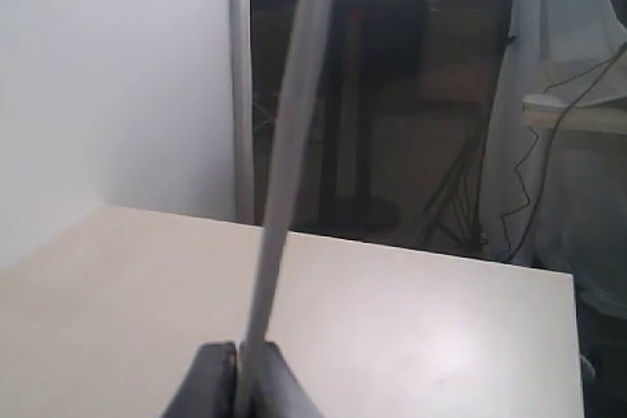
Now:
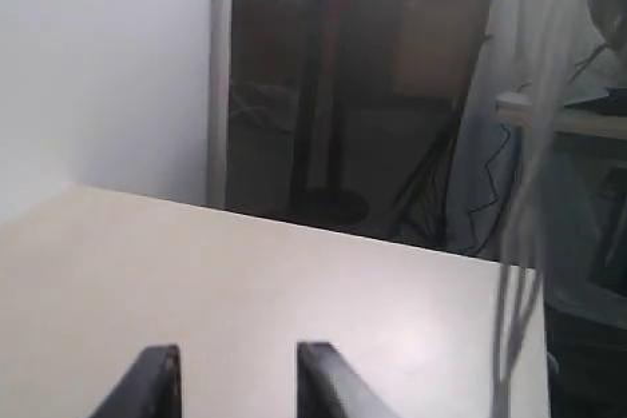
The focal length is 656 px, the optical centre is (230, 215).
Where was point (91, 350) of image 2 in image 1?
[127, 368]
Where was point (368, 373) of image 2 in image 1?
[399, 383]
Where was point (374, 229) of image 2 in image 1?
[406, 235]
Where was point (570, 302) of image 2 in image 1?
[612, 303]
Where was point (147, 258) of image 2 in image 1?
[178, 276]
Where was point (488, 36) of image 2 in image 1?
[512, 38]
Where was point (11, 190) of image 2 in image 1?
[45, 215]
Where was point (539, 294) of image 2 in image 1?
[571, 300]
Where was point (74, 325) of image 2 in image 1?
[109, 344]
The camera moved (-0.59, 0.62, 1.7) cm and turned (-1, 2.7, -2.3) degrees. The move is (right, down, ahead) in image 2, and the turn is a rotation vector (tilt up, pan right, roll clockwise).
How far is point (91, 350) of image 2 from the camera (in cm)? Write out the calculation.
Match in image 1: (127, 368)
Lens distortion: small
Corrected for the turn = (127, 368) rotated by (1, -2.7, 2.3) degrees = (90, 352)
Parallax in y = 352 - 350 = 2 px, too small to triangulate
Estimated depth ~ 66.6 cm
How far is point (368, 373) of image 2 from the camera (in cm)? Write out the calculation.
Match in image 1: (399, 383)
Lens distortion: small
Corrected for the turn = (399, 383) rotated by (1, -2.7, 2.3) degrees = (359, 375)
Parallax in x = 359 - 368 = -9 px, too small to triangulate
Estimated depth ~ 64.2 cm
